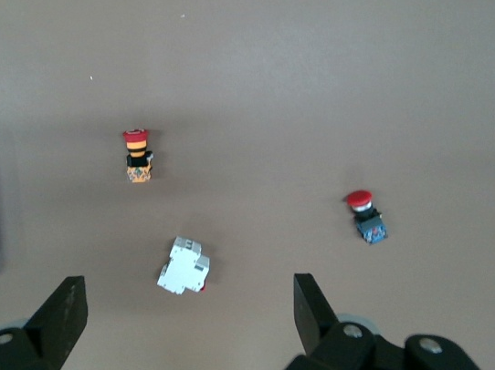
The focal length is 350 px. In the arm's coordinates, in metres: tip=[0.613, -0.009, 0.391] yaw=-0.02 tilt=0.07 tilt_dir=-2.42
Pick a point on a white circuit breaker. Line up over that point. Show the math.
White circuit breaker: at (185, 270)
Where the gripper would land: (216, 150)
Gap right in the image ≈ -0.047 m
Gap up in the image ≈ -0.185 m
Image right, in the arm's axes = (cos(yaw), sin(yaw)) = (cos(-0.02), sin(-0.02)) = (1.000, -0.020)
Image up, in the arm's axes = (-sin(yaw), cos(yaw)) = (0.020, 1.000)
Move = gap right × image right + gap up × image up = -0.047 × (1.000, -0.020) + (-0.185) × (0.020, 1.000) = (-0.051, -0.184) m
Target = tip + move = (0.613, -0.009) + (-0.051, -0.184) = (0.562, -0.193) m
Length of the move = √((-0.051)² + (-0.184)²) = 0.191 m
Lined up before moving (within 0.02 m)? 0.191 ≥ 0.02, so no
